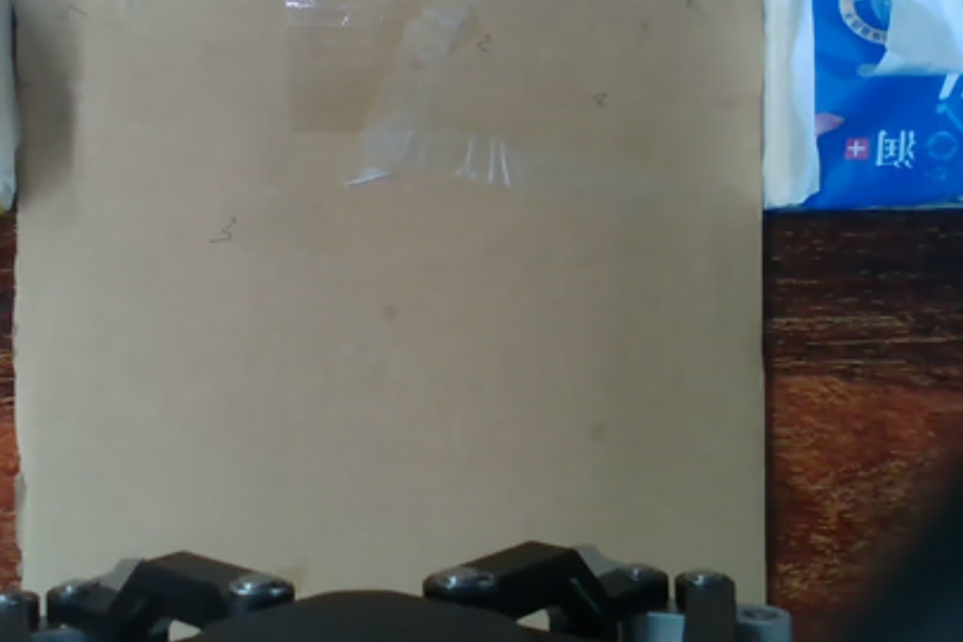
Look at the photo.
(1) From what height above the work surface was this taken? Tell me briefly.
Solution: The camera is 417 mm above the work surface.
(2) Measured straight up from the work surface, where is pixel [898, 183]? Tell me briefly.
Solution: Pixel [898, 183] is 39 mm above the work surface.
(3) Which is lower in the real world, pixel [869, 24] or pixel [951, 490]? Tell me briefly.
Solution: The one that's lower is pixel [951, 490].
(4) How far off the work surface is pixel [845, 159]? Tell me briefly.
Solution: Relative to the work surface, the height of pixel [845, 159] is 40 mm.
